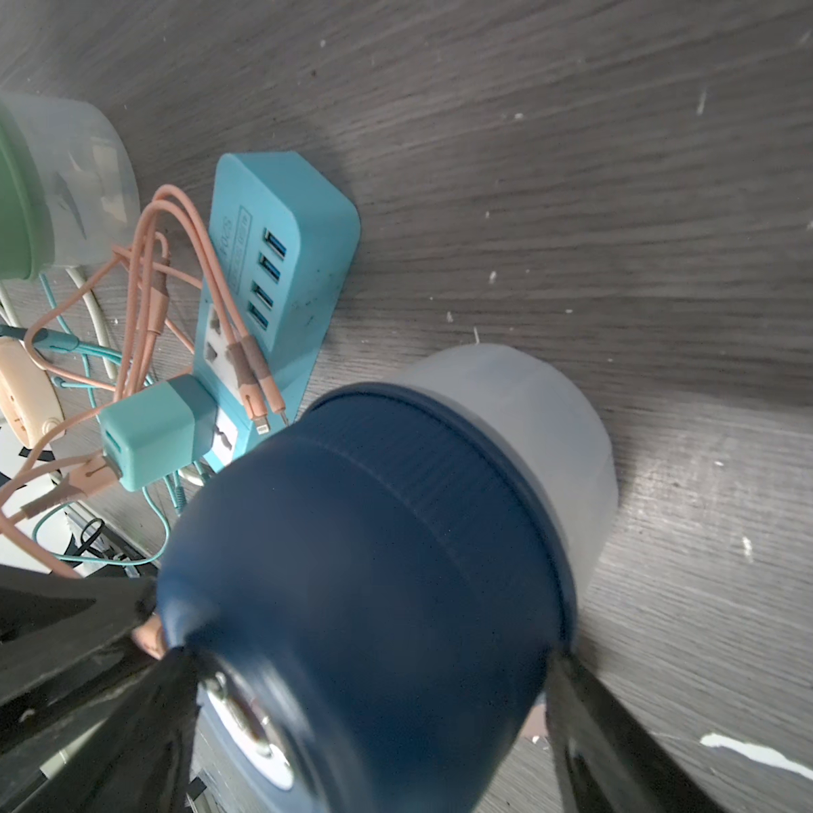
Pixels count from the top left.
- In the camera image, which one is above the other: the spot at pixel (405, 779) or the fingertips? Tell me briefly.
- The fingertips appear above the spot at pixel (405, 779) in the camera image.
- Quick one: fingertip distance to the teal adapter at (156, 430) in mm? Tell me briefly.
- Around 159 millimetres, I'd say.
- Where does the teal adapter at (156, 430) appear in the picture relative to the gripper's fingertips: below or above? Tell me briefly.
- In the picture, the teal adapter at (156, 430) is above the gripper's fingertips.
